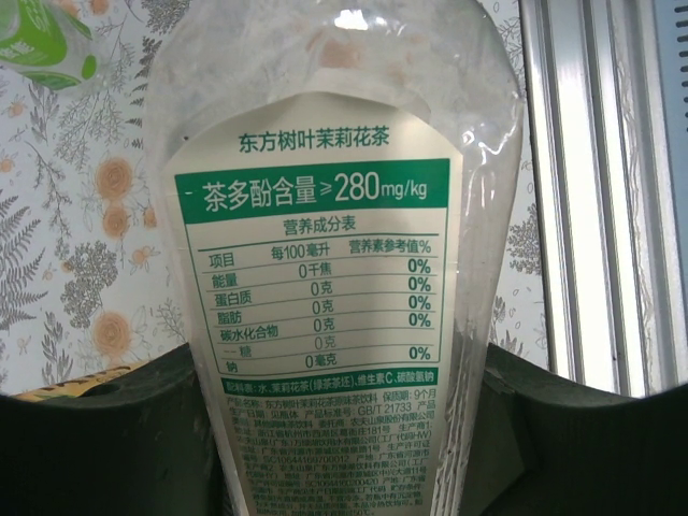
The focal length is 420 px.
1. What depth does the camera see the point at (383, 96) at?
approximately 5.8 cm
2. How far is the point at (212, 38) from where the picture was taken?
approximately 6.0 cm
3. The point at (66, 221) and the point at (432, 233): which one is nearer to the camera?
the point at (432, 233)
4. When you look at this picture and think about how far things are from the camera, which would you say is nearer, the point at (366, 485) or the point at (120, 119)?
the point at (366, 485)
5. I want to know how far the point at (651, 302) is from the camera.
approximately 30.1 cm
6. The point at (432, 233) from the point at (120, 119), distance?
approximately 42.3 cm
